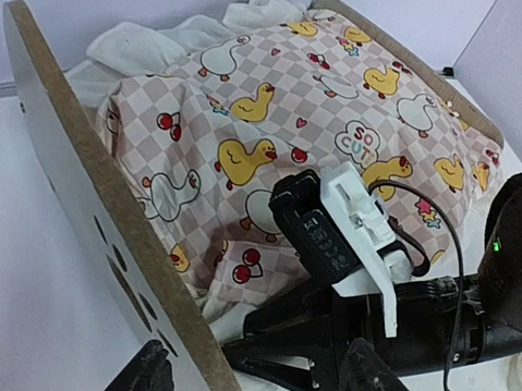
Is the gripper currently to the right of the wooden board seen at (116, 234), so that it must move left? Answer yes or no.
yes
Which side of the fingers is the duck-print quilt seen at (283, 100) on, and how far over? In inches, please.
right: 0.8 inches
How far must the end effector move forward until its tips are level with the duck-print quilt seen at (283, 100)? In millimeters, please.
256 millimeters
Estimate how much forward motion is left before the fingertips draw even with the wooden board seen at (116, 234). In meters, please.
0.049 meters
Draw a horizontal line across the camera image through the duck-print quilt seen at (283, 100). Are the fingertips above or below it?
below
